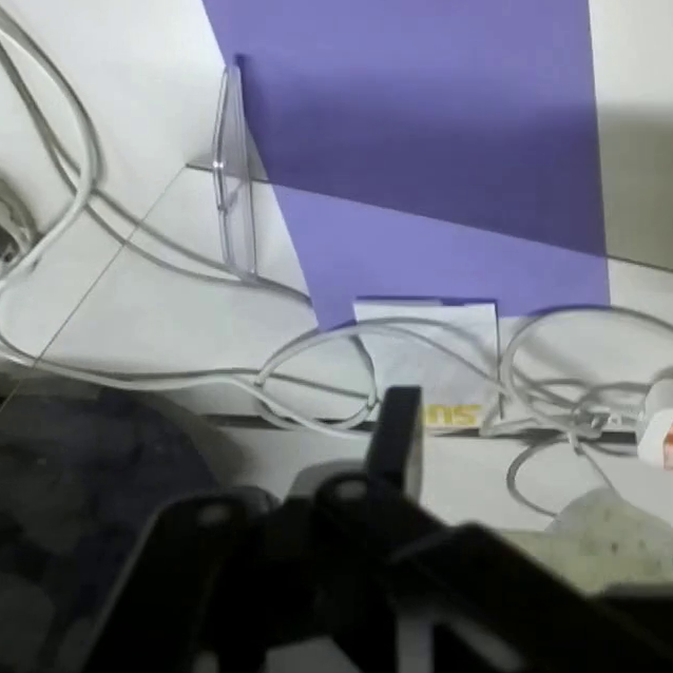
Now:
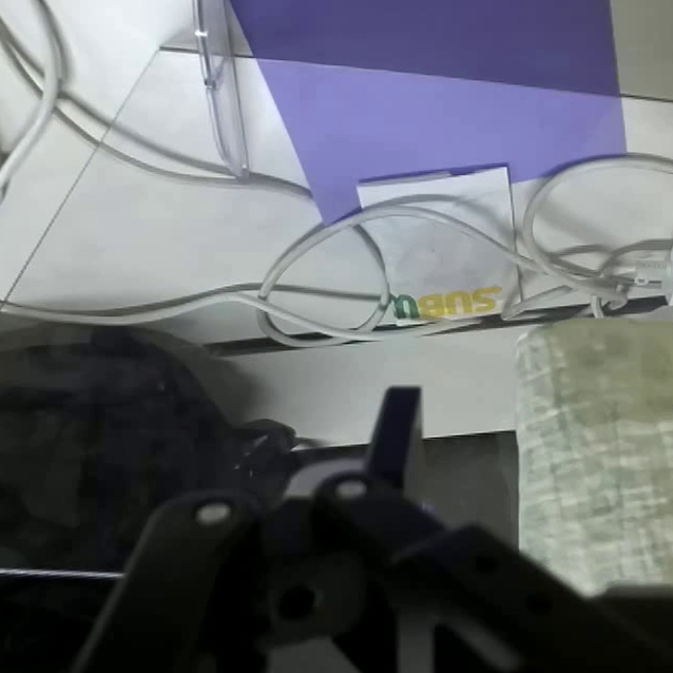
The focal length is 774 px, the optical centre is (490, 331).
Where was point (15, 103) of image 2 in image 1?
[52, 194]
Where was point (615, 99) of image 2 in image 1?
[602, 259]
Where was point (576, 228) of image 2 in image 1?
[557, 362]
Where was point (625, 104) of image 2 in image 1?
[611, 265]
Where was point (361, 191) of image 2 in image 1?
[357, 307]
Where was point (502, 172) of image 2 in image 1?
[490, 308]
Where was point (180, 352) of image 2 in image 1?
[180, 420]
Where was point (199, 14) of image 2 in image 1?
[218, 147]
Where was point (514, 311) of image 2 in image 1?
[491, 431]
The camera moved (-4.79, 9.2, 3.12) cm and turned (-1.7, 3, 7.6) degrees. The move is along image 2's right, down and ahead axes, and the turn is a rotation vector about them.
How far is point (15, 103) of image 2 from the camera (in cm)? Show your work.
Same point in image 1: (52, 194)
Lens distortion: small
With the camera's turn undone = (52, 194) rotated by (1.7, -3, -7.6) degrees = (-22, 230)
Disparity in y = 230 - 103 = 127 px
Pixels from centre = 230 - 331 = -101 px
Depth = (focal length * move down - pixels from centre * move ahead) / disparity = (774 * 9.2 - (-101) * 3.12) / 127 = (7120.8 - (-315.12)) / 127 = 7435.92 / 127 = 58.6 cm
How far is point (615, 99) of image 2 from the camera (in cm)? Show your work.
Same point in image 1: (602, 259)
Lens distortion: small
With the camera's turn undone = (602, 259) rotated by (1.7, -3, -7.6) degrees = (549, 225)
Disparity in y = 225 - 99 = 126 px
Pixels from centre = 225 - 331 = -106 px
Depth = (focal length * move down - pixels from centre * move ahead) / disparity = (774 * 9.2 - (-106) * 3.12) / 126 = (7120.8 - (-330.72)) / 126 = 7451.52 / 126 = 59.1 cm
